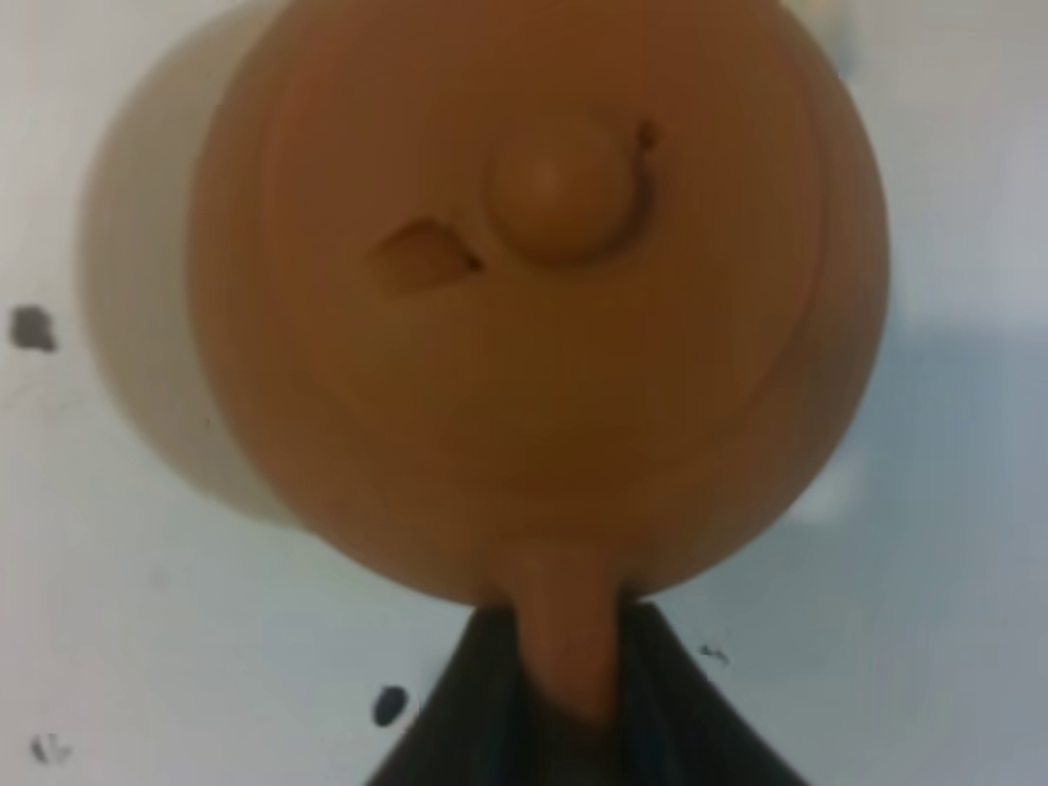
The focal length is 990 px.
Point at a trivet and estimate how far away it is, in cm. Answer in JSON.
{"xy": [140, 344], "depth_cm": 19.9}
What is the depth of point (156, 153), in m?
0.194
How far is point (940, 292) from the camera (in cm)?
22.4
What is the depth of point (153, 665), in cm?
21.1
